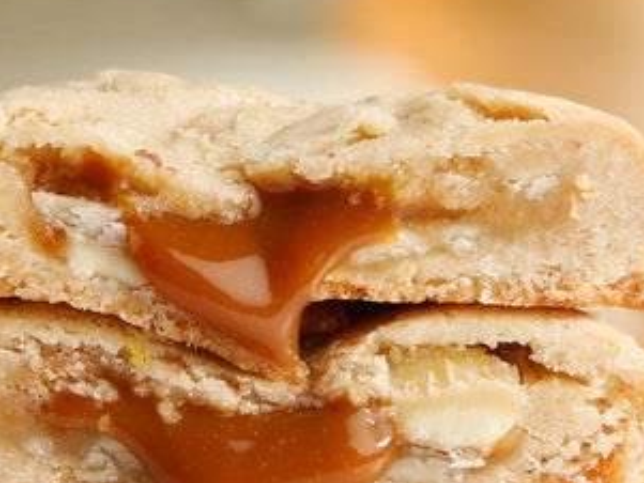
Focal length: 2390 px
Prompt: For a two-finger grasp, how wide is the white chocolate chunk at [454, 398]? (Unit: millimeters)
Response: 15

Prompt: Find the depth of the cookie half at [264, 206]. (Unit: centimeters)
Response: 26.4

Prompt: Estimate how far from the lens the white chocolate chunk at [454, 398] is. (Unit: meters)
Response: 0.269

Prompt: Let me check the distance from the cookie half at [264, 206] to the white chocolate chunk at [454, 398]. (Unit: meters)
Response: 0.031

